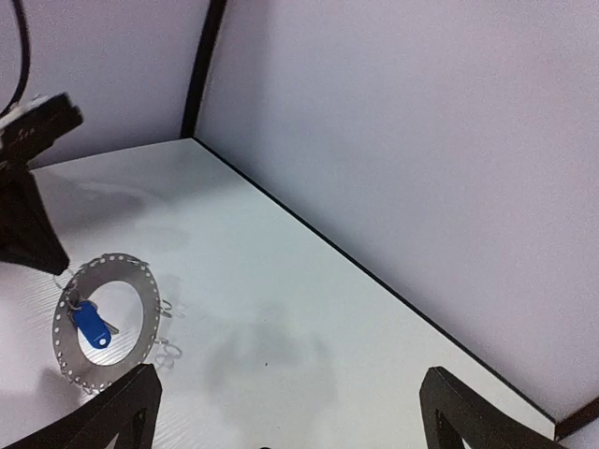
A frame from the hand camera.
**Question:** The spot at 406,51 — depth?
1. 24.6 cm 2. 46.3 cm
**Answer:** 2

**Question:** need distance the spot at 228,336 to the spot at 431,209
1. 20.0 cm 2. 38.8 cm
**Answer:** 2

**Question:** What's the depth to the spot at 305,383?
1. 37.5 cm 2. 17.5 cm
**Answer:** 1

